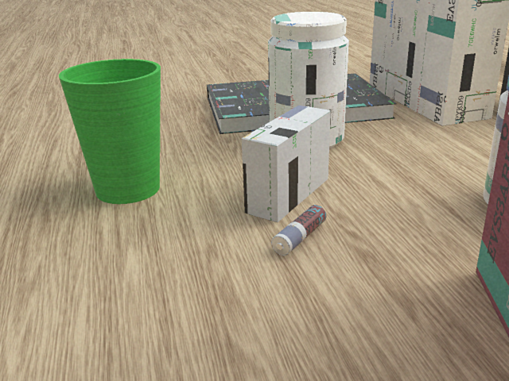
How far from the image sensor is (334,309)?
12.06 inches

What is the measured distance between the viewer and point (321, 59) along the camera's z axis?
46.5 cm

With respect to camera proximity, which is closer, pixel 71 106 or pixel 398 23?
pixel 71 106

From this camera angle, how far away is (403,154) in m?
0.498

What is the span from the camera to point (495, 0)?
0.516 m

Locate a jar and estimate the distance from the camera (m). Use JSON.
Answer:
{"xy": [309, 66], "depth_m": 0.467}

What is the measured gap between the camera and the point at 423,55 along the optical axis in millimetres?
571

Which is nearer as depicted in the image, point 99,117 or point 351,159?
point 99,117

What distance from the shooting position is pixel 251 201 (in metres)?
0.398

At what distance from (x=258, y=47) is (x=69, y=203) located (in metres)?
0.572

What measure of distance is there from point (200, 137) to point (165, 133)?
0.041 meters

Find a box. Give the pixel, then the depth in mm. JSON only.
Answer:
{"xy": [285, 162], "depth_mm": 383}

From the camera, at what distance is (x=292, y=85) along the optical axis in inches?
18.81

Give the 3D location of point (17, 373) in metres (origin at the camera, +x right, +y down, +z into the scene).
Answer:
(-0.116, 0.090, 0.270)

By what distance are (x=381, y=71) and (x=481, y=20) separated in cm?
15.2

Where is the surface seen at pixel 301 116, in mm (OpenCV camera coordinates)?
(35, -56, 417)

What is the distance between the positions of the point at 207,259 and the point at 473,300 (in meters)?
0.161

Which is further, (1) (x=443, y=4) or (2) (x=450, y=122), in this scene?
(2) (x=450, y=122)

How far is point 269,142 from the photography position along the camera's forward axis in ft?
1.217
